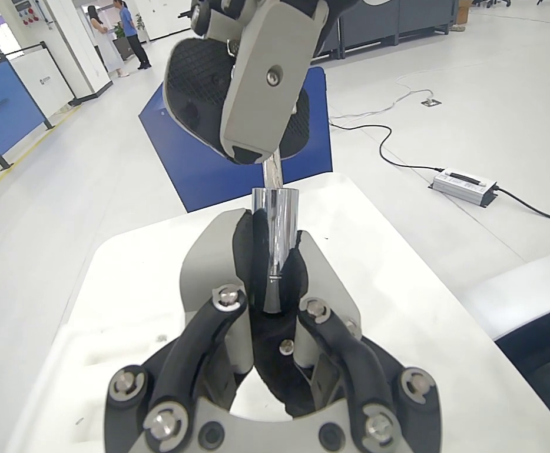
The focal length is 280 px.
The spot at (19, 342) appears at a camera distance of 1.25 m.
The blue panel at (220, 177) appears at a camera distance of 0.71 m.
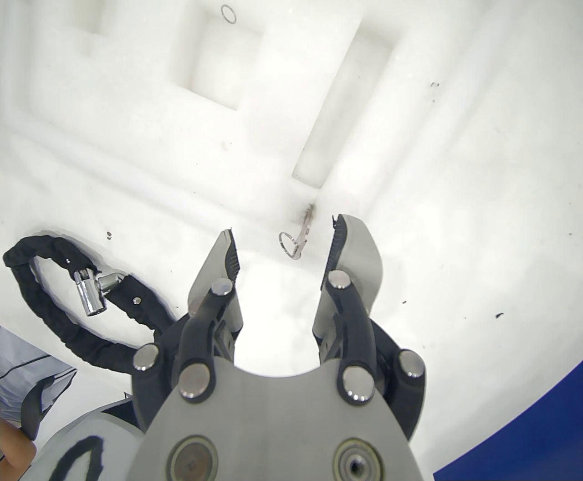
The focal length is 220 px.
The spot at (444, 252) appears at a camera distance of 0.18 m.
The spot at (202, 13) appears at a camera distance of 0.12 m.
